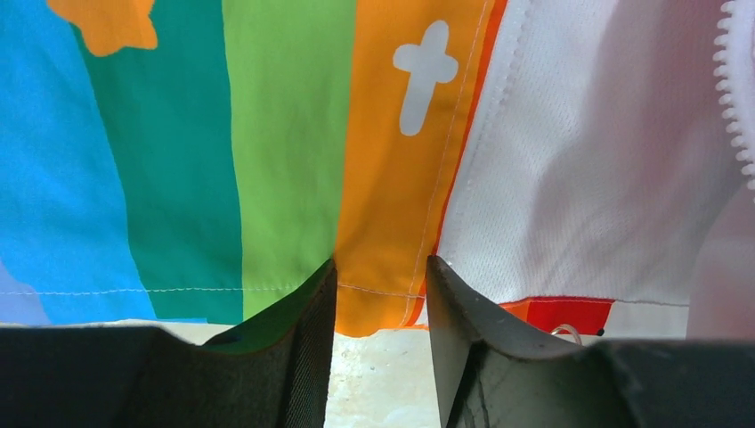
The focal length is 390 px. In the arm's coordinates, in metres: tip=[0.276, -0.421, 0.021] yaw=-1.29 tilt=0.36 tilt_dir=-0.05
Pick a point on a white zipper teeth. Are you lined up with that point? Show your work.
White zipper teeth: at (727, 51)
Spot straight below the gripper: (384, 263)
Offset right in the picture ≈ 0.100 m
Offset up in the picture ≈ 0.077 m
Picture right, in the arm's axes = (cos(yaw), sin(yaw)) = (cos(-1.29), sin(-1.29)) = (0.277, -0.961)
Picture up, in the arm's axes = (-sin(yaw), cos(yaw)) = (0.961, 0.277)
Move = offset right · picture right + offset up · picture up = 0.100 · (0.277, -0.961) + 0.077 · (0.961, 0.277) = (0.102, -0.075) m
Target = tip + move = (0.276, -0.421) + (0.102, -0.075) = (0.378, -0.496) m
Length of the move = √(0.102² + (-0.075)²) = 0.127 m
Lined up (within 0.02 m)? 0.127 ≥ 0.02, so no
